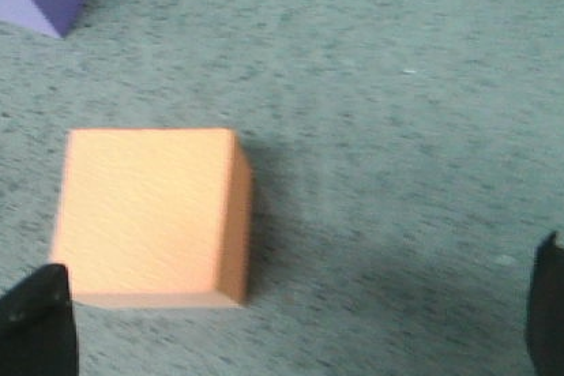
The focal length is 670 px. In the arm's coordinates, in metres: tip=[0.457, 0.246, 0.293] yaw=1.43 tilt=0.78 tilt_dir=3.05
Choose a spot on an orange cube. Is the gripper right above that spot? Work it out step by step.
Orange cube: pixel (151, 213)
Where the gripper would land: (328, 372)
Offset right in the image ~ -0.059 m
Offset up in the image ~ 0.050 m
Image right, in the arm's axes = (cos(yaw), sin(yaw)) = (cos(1.43), sin(1.43)) = (0.140, 0.990)
Image up, in the arm's axes = (-sin(yaw), cos(yaw)) = (-0.990, 0.140)
Move = offset right * image right + offset up * image up = -0.059 * (0.140, 0.990) + 0.050 * (-0.990, 0.140) = (-0.058, -0.051) m
Target = tip + move = (0.457, 0.246) + (-0.058, -0.051) = (0.399, 0.195) m
Distance to move = sqrt((-0.058)**2 + (-0.051)**2) = 0.077 m
Lined up (within 0.02 m)? 0.077 >= 0.02, so no
